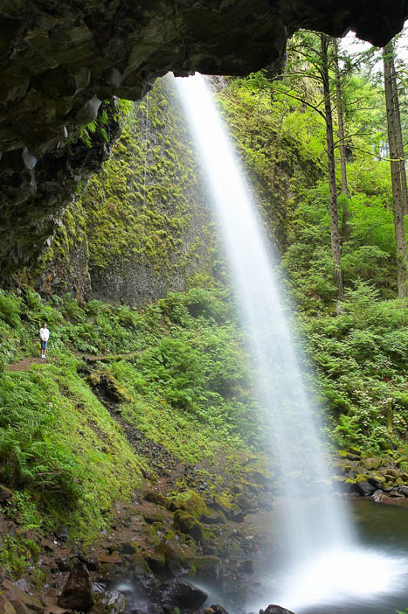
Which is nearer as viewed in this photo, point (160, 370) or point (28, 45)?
point (28, 45)

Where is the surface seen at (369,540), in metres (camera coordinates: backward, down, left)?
(-7.79, 4.50, -3.19)

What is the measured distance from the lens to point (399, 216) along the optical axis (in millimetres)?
15955

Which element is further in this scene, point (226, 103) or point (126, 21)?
point (226, 103)

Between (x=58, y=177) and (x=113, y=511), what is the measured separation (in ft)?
17.5

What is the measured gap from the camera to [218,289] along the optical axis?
19.5m

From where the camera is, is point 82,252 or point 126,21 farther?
point 82,252

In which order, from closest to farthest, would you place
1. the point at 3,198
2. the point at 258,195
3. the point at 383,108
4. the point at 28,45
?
the point at 28,45, the point at 3,198, the point at 258,195, the point at 383,108

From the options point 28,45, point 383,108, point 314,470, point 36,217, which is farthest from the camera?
point 383,108

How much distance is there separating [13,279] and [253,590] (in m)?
9.98

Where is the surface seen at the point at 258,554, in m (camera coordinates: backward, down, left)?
(-7.07, 4.31, -0.94)

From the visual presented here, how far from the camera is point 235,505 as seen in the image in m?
8.69

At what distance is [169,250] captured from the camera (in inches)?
729

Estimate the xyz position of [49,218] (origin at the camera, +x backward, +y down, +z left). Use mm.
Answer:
(-7855, -1641, 2867)

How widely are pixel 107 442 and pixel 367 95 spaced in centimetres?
2259

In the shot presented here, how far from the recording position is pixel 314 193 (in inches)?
872

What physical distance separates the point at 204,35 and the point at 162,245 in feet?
47.7

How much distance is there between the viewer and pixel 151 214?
722 inches

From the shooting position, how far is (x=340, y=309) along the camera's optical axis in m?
15.7

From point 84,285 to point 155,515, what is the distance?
9294 mm

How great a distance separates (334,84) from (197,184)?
7556mm

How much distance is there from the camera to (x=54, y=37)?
3460mm

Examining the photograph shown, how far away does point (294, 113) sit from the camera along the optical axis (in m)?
22.4
